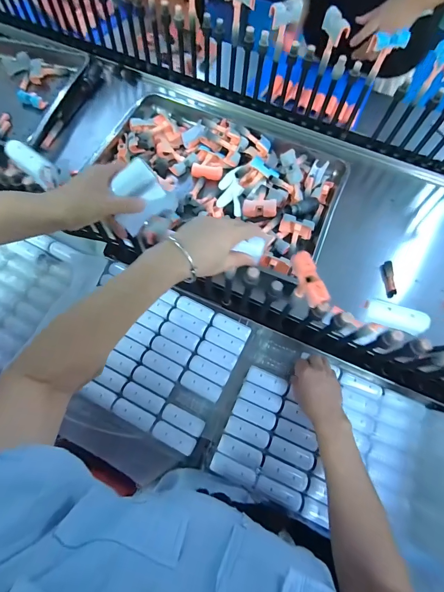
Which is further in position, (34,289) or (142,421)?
(34,289)

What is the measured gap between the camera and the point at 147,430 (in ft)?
1.732

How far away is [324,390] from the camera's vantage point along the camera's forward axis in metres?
0.472

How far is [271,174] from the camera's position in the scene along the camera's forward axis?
2.390ft

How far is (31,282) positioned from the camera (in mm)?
612

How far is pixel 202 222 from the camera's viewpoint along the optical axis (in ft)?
1.207

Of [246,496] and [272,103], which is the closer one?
[246,496]

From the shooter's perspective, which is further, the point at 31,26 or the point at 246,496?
the point at 31,26

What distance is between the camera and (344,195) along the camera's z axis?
0.985 metres

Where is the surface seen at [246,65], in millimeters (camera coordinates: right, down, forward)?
(63, -598, 797)

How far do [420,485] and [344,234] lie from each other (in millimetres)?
774

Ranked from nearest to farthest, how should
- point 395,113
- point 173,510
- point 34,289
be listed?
point 173,510
point 34,289
point 395,113

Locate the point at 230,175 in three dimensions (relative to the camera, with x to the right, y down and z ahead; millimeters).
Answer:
(22, -299, 766)

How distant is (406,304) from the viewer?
46.21 inches

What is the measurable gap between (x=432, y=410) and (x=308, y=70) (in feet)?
2.740

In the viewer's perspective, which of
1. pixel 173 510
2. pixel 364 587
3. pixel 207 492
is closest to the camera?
pixel 173 510

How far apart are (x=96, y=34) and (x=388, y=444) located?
128.4cm

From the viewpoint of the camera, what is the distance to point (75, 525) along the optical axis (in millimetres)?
234

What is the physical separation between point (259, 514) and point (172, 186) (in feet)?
2.280

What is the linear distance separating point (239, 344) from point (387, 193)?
2.450 feet

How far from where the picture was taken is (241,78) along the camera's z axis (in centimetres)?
83.8

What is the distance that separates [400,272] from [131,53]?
45.05 inches

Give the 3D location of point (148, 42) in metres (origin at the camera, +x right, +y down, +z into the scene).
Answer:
(-0.208, -0.712, 0.864)
